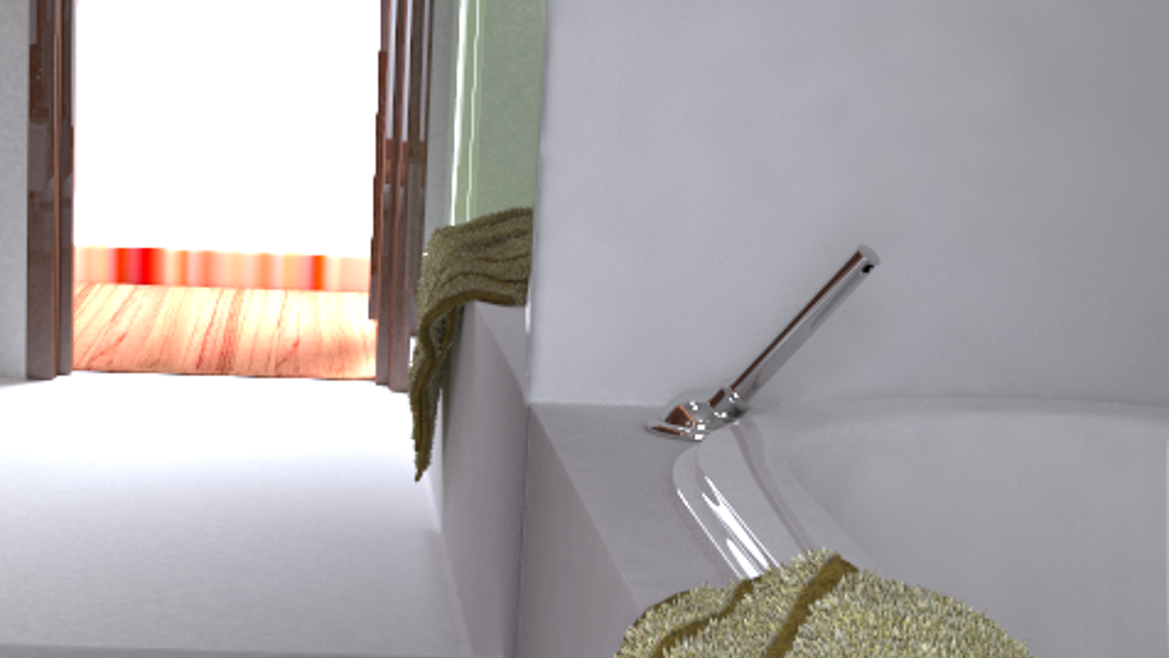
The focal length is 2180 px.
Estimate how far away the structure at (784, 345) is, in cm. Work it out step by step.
Edge pixels: (667, 436), (877, 257)
True size: about 27.6 cm
Size in pixels = sqrt((877 - 667)^2 + (436 - 257)^2) = 276 px
Distance = focal length * true size / size in pixels = 2180 * 27.6 / 276 = 218.0 cm
